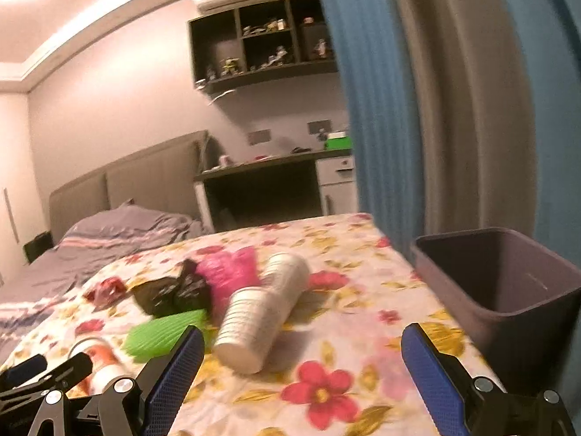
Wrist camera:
Question: Where in the image do you see a white cup, and how far from the camera (in cm)?
Answer: (255, 323), 26.6 centimeters

Question: Point to a grey bin.
Answer: (502, 287)

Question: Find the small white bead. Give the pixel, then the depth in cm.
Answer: No small white bead in view, so I can't say.

